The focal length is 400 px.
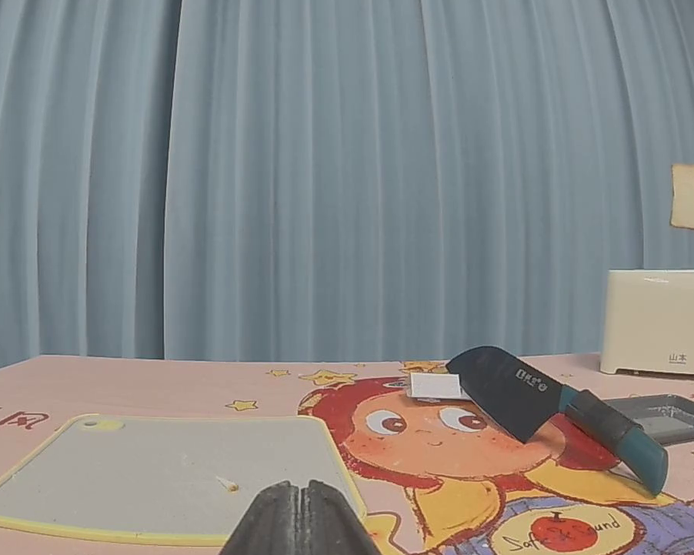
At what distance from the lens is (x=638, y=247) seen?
1285mm

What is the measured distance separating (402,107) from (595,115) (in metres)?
0.709

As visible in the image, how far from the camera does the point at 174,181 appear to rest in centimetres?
106.8

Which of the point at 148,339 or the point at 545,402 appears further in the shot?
the point at 148,339

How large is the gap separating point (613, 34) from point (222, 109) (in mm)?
1489

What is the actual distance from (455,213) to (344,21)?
2.327 ft

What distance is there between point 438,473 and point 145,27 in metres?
1.442

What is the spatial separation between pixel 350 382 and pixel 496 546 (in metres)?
0.365

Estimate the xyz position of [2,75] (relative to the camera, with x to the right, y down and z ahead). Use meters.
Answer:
(-1.209, -0.752, 1.022)

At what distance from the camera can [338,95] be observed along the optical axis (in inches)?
46.03

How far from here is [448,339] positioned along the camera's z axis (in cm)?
119.6

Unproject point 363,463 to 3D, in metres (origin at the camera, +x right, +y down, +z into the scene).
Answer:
(0.016, 0.148, 0.304)

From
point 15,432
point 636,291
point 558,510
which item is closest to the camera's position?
point 558,510

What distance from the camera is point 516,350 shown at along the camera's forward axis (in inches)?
48.71

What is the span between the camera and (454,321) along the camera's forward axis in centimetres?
120.5

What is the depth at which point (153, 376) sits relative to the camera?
532 millimetres

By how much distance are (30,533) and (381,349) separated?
1.043m

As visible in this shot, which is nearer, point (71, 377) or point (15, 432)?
point (15, 432)

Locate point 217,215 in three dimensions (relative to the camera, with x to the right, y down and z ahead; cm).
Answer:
(-37.7, -18.3, 113.1)

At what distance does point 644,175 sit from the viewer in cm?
127.7

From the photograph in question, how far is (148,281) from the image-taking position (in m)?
1.078

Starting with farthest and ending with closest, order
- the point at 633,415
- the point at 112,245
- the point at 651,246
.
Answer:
the point at 651,246 > the point at 112,245 > the point at 633,415

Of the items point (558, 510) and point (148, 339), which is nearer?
point (558, 510)
